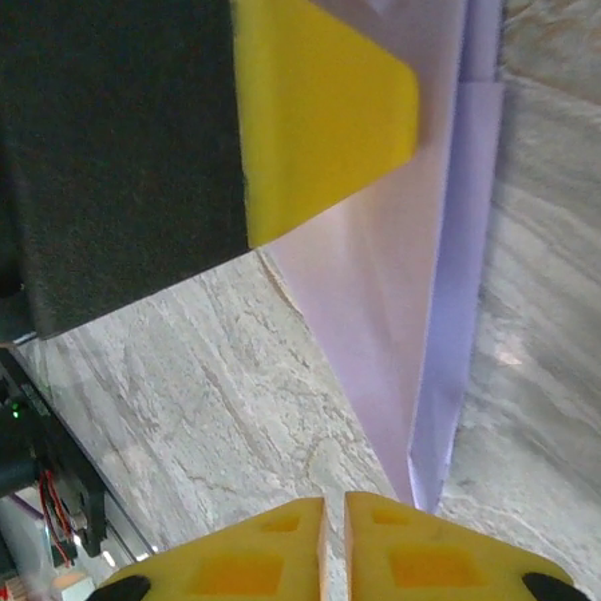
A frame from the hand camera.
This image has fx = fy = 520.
Would you say the paper at pixel 380,271 is less than 1 inch from the gripper's fingertips? True or false?
False.

